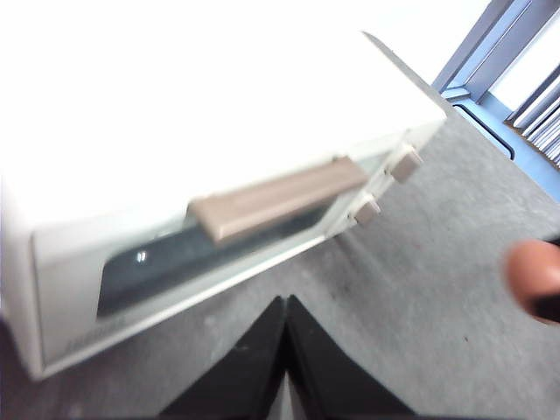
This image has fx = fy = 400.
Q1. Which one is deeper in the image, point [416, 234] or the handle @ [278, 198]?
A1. point [416, 234]

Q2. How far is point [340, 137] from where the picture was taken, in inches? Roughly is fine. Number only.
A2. 11

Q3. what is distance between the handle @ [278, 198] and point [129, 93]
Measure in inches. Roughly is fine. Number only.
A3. 4

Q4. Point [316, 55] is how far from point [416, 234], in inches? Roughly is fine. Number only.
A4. 13

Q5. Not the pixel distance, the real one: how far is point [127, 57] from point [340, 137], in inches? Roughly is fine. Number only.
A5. 6

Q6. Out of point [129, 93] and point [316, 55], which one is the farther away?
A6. point [316, 55]

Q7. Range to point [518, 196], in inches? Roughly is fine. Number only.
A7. 31

